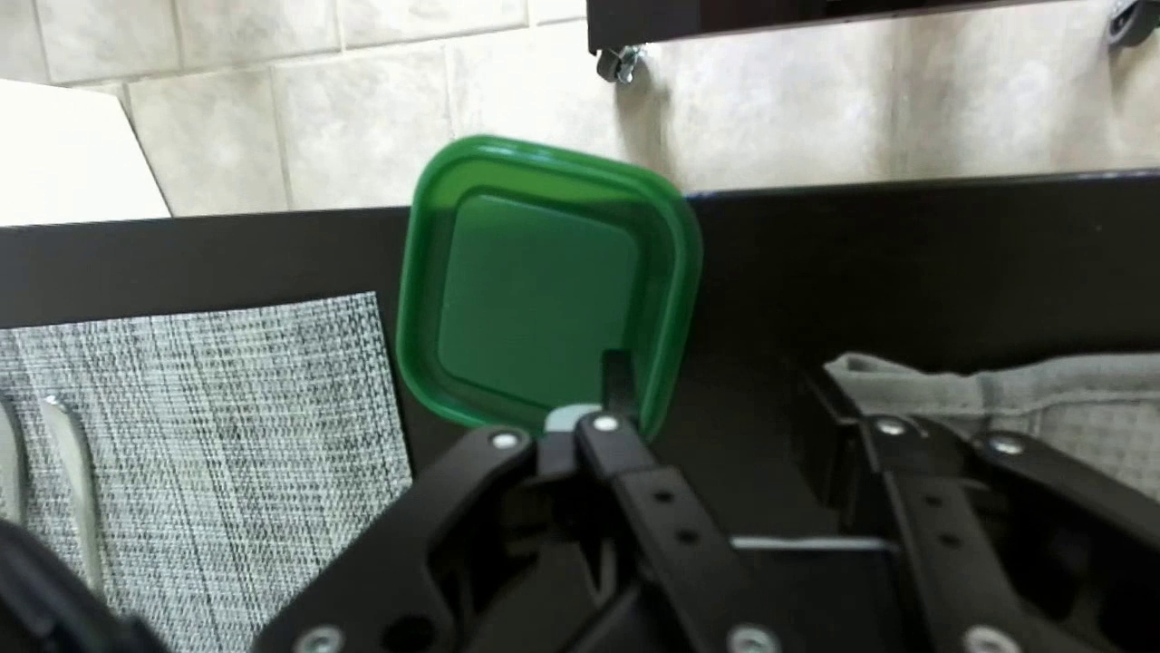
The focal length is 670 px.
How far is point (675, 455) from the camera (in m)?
0.196
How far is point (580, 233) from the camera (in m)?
0.188
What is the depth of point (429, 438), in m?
0.221
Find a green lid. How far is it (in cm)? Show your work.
Position in the image: (554, 257)
Edges: (403, 268), (689, 316)
Span in the image = sqrt((689 - 403)^2 + (316 - 268)^2) = 290 px
Physical span: about 8.8 cm
Depth = focal length * physical span / span in the image = 670 * 8.8 / 290 = 20.3 cm
